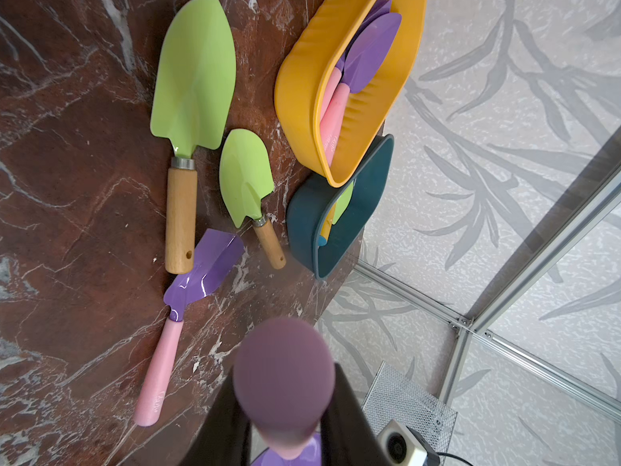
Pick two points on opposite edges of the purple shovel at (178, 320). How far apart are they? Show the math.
Real size ≈ 18.6 cm
Edges: (136, 404), (224, 232)
Apparent size = sqrt((224 - 136)^2 + (404 - 232)^2) = 193 px
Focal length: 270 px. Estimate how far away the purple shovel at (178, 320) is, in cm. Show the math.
Depth = focal length * real size / apparent size = 270 * 18.6 / 193 = 26.0 cm
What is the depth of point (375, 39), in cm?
33.6
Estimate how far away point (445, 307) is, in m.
0.87
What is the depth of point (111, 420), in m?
0.28
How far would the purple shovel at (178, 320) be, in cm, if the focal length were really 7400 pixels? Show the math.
Depth = focal length * real size / apparent size = 7400 * 18.6 / 193 = 713.2 cm
